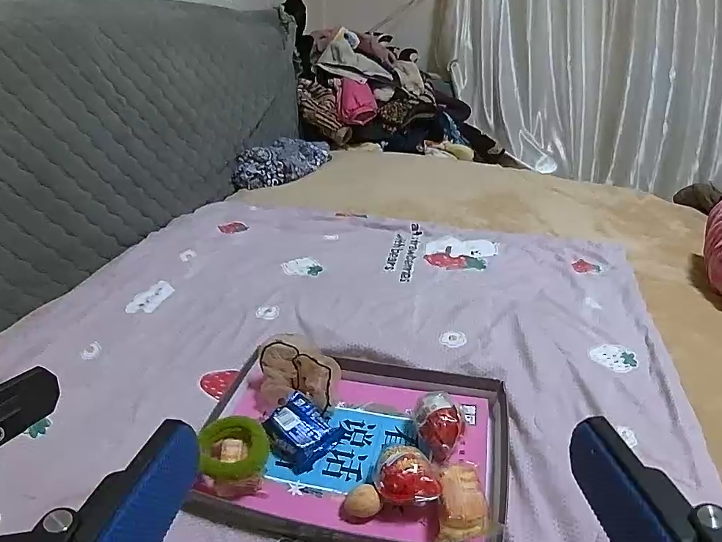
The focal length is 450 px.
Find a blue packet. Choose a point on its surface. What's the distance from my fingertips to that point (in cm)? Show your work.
Where the fingertips would meet: at (391, 416), depth ≈ 12.9 cm
Blue packet: at (300, 429), depth ≈ 43.3 cm
Forward = object depth - fingertip depth = 43.3 - 12.9 = 30.4 cm
Right of the fingertips ≈ -8.9 cm
Down from the fingertips ≈ 10.1 cm
Total distance = sqrt(forward^2 + right^2 + down^2) = sqrt(30.4^2 + (-8.9)^2 + 10.1^2) = 33.2 cm
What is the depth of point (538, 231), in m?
1.016
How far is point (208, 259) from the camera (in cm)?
77.5
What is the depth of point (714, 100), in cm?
207.2
